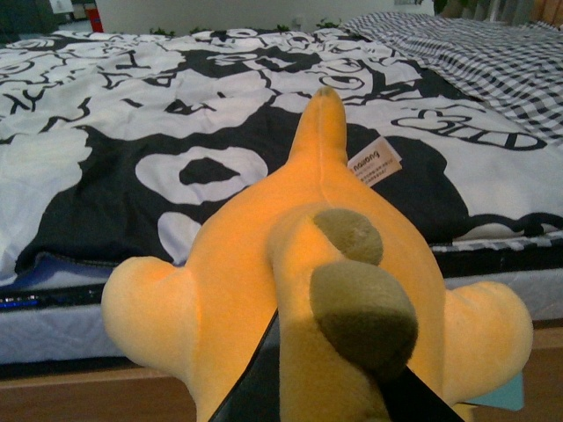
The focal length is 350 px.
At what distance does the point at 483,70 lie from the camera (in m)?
0.53

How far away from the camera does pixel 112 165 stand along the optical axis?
0.33 metres

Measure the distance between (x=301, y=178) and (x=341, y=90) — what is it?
444mm

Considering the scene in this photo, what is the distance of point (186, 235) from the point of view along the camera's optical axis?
10.11 inches

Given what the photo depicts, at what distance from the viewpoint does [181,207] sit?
0.890 ft

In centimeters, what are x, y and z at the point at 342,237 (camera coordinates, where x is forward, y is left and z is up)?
(7.1, -1.2, -0.5)

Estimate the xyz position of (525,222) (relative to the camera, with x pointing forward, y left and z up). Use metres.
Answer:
(0.265, -0.187, -0.006)

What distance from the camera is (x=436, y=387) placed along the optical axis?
0.12m

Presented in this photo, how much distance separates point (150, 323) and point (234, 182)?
7.03 inches

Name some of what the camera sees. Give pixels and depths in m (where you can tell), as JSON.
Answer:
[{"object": "toy", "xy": [317, 290], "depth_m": 0.061}, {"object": "white label", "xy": [376, 161]}]

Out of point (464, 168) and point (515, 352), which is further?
point (464, 168)

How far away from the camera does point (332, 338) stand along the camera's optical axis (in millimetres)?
58

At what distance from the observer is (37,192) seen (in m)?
0.28

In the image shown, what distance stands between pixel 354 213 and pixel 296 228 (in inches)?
0.54

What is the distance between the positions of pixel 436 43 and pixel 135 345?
81.6cm

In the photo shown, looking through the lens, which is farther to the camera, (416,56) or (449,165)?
(416,56)

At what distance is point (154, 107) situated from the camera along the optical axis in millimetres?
494

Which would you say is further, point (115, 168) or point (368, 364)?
point (115, 168)
